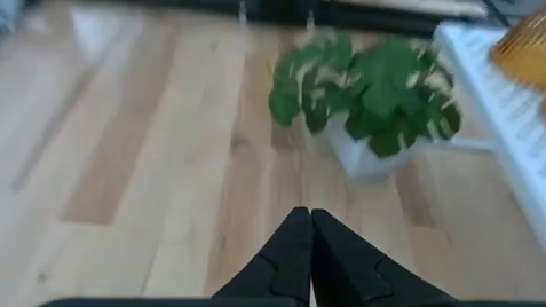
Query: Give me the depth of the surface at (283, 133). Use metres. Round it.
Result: 0.42 m
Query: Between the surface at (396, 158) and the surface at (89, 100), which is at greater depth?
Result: the surface at (89, 100)
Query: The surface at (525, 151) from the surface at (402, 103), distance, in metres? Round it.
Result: 0.09 m
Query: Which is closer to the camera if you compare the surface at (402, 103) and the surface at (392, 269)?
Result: the surface at (392, 269)
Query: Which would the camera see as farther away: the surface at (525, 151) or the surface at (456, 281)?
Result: the surface at (456, 281)
